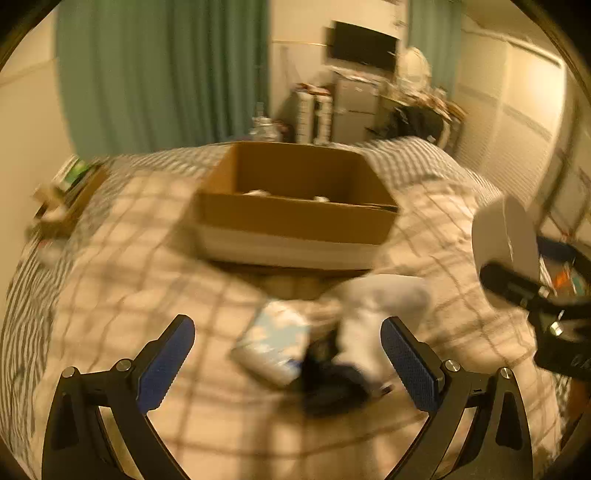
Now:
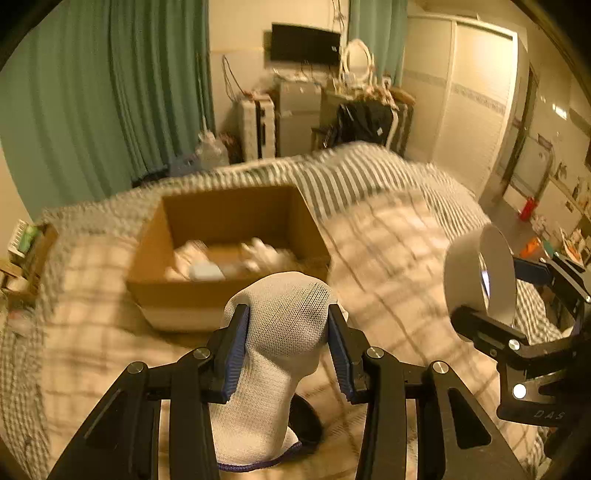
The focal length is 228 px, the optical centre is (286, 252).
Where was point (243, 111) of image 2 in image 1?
[299, 102]
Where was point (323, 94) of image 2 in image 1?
[379, 96]
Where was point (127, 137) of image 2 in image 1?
[181, 111]
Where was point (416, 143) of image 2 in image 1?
[464, 159]
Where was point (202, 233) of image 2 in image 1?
[268, 184]
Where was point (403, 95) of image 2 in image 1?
[456, 109]
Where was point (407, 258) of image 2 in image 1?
[458, 235]
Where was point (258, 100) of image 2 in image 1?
[314, 93]
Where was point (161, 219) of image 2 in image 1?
[231, 162]
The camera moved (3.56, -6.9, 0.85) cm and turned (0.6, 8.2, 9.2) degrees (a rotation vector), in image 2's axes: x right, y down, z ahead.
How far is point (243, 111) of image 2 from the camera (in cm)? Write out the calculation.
In image 1: (299, 102)
Lens distortion: too large to triangulate
Depth ≈ 156.5 cm
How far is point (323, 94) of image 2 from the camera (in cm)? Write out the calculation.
In image 1: (379, 96)
Lens distortion: too large to triangulate
Depth ≈ 183.4 cm
